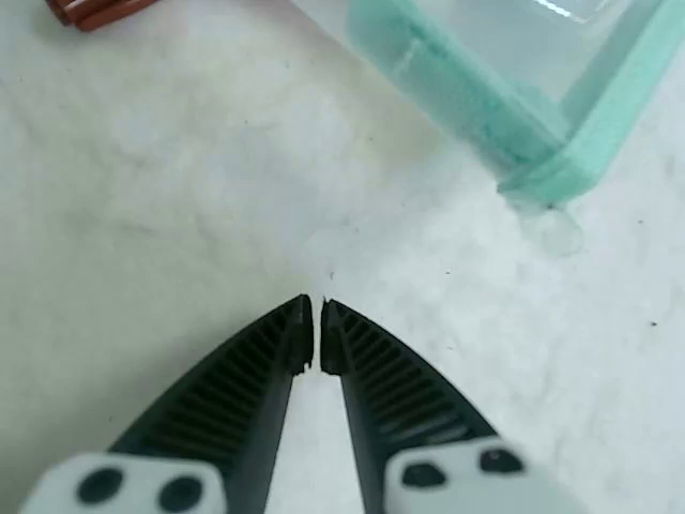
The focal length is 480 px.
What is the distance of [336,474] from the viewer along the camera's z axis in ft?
0.536

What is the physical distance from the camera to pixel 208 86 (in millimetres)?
163

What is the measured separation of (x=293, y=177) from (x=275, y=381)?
79 millimetres

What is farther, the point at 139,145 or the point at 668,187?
the point at 668,187

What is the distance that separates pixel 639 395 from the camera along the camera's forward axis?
188mm

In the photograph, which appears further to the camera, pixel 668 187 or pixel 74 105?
pixel 668 187

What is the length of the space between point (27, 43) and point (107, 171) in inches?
1.91

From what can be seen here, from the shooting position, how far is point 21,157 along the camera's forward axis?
0.149 metres

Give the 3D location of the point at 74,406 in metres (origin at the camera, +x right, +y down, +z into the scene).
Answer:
(-0.084, 0.045, 0.146)

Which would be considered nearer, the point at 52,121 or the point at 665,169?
the point at 52,121

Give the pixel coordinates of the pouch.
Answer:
(471, 107)

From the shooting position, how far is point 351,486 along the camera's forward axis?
165 mm

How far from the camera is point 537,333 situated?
182 mm

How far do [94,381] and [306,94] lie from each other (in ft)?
0.379

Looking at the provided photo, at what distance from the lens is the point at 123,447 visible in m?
0.085

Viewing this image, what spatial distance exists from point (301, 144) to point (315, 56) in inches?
1.23

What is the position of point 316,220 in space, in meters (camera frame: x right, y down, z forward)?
(-0.013, -0.013, 0.166)

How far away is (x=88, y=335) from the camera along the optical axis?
5.84 inches
